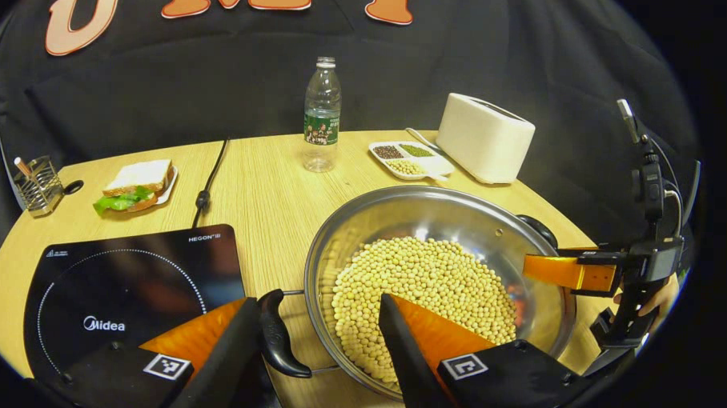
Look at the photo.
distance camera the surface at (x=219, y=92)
46.6 centimeters.
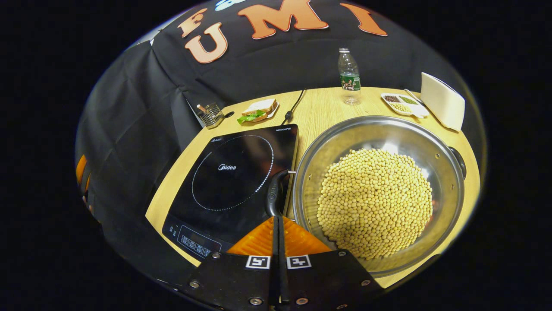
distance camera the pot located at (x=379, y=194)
16.1 centimeters.
